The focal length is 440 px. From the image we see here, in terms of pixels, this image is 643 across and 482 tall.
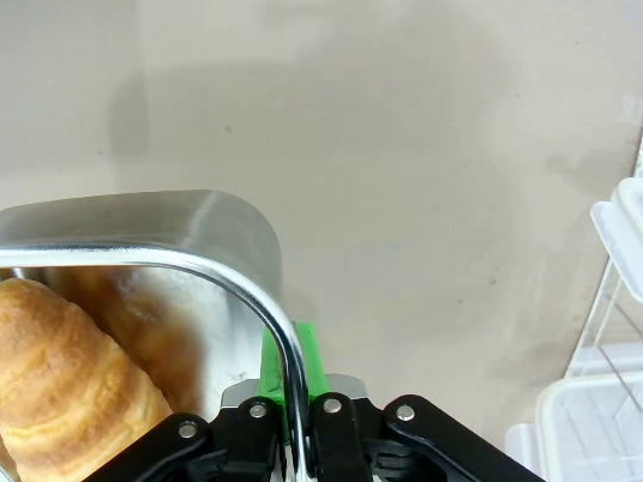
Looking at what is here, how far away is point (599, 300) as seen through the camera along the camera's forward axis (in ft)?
0.87

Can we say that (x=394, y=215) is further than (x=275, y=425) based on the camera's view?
Yes

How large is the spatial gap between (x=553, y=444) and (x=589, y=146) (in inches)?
7.37

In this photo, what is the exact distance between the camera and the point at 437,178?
239 mm

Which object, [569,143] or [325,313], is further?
[325,313]

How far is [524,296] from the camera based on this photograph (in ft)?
0.88

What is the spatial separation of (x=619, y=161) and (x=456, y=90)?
0.12 metres

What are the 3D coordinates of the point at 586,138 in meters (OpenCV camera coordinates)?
(0.157, -0.062, 0.222)

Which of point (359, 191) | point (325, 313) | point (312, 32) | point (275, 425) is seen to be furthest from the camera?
point (325, 313)

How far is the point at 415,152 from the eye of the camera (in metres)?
0.23

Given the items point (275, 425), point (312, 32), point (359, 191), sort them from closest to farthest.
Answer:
point (275, 425) < point (312, 32) < point (359, 191)

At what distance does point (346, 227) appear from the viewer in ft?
0.83

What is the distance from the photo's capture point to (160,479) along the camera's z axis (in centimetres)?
8.1

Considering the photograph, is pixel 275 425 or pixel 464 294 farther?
pixel 464 294

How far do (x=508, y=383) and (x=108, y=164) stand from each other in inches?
12.54

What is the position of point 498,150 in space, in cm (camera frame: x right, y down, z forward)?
(10.0, -5.2, 23.0)

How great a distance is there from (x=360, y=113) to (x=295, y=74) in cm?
4.0

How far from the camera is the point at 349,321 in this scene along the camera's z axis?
11.06 inches

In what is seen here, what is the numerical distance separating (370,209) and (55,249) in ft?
0.60

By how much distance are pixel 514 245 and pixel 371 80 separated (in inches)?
5.18

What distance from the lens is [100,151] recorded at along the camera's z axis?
0.789 feet

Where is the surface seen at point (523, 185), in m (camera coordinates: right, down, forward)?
(0.119, -0.034, 0.237)

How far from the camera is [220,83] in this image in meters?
0.22
